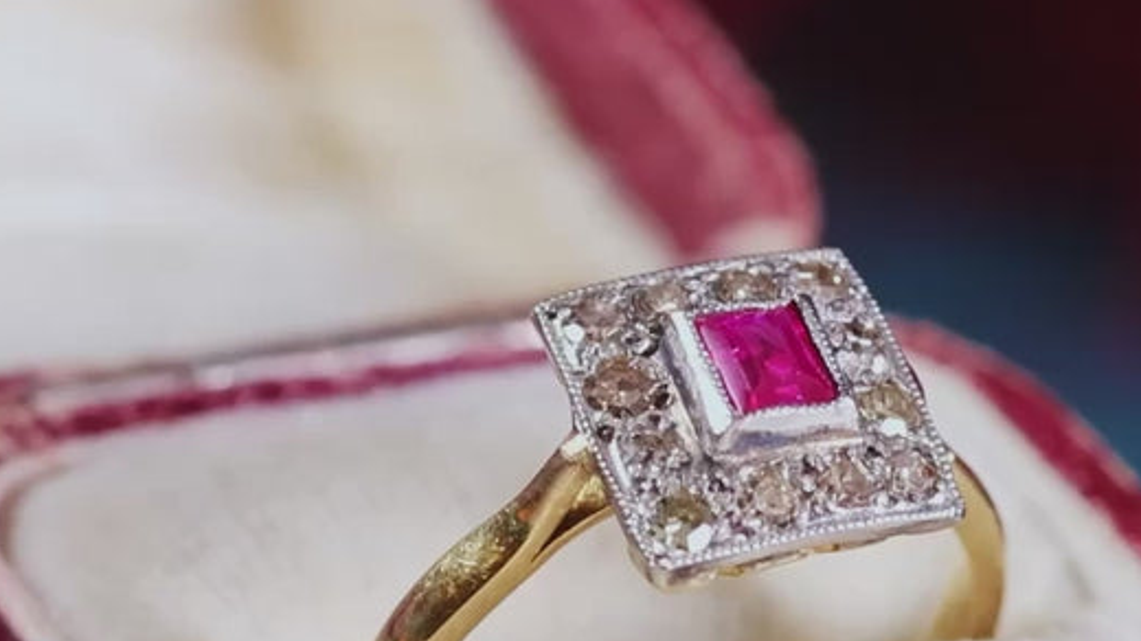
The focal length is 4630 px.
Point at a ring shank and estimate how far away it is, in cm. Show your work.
Location: (558, 525)
Edge pixels: (393, 611), (999, 525)
Span in the image = √((999 - 393)² + (611 - 525)²) = 612 px
True span ≈ 1.9 cm
Depth = focal length × true span / span in the image = 4630 × 1.9 / 612 = 14.4 cm
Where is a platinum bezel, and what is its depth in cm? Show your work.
Location: (744, 433)
Edge pixels: (538, 328), (959, 503)
Span in the image = √((959 - 538)² + (503 - 328)²) = 456 px
True span ≈ 1.4 cm
Depth = focal length × true span / span in the image = 4630 × 1.4 / 456 = 14.2 cm
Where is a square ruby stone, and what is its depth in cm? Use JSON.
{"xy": [766, 358], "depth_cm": 14.0}
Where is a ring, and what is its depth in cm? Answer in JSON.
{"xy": [705, 453], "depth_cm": 13.7}
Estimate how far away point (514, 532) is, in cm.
14.0
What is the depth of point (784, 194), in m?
0.186
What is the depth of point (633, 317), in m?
0.140
